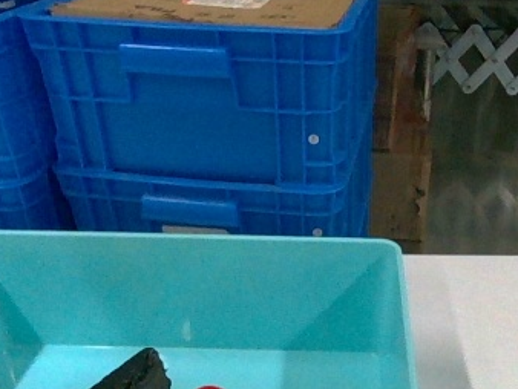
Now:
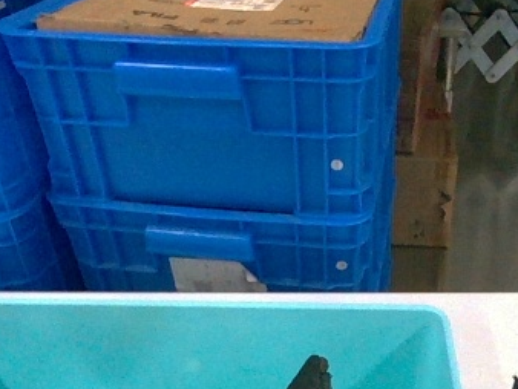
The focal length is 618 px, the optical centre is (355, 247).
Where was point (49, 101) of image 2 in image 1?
[59, 80]
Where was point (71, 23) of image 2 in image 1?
[81, 11]
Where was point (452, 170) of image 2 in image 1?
[426, 167]
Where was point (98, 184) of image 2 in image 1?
[100, 156]
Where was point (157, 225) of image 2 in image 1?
[151, 194]
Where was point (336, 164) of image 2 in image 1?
[313, 138]
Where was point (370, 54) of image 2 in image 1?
[342, 40]
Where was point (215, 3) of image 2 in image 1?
[208, 2]
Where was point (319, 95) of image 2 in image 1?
[298, 76]
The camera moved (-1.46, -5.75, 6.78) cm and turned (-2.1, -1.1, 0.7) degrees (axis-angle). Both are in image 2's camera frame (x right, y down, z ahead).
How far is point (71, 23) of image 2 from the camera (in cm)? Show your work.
Match in image 1: (81, 11)
Lens distortion: small
Without the rotation = (81, 11) rotated by (2.1, 1.1, -0.7) degrees = (88, -10)
Disparity in y = -10 - 23 = -33 px
Pixels from centre = -10 - 247 = -257 px
Depth = (focal length * move down - pixels from centre * move ahead) / disparity = (618 * (-5.75) - (-257) * 6.78) / (-33) = (-3553.5 - (-1742.46)) / (-33) = -1811.04 / (-33) = 54.9 cm
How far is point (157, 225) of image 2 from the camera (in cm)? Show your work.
Match in image 1: (151, 194)
Lens distortion: small
Without the rotation = (151, 194) rotated by (2.1, 1.1, -0.7) degrees = (163, 174)
Disparity in y = 174 - 225 = -51 px
Pixels from centre = 174 - 247 = -73 px
Depth = (focal length * move down - pixels from centre * move ahead) / disparity = (618 * (-5.75) - (-73) * 6.78) / (-51) = (-3553.5 - (-494.94)) / (-51) = -3058.56 / (-51) = 60.0 cm
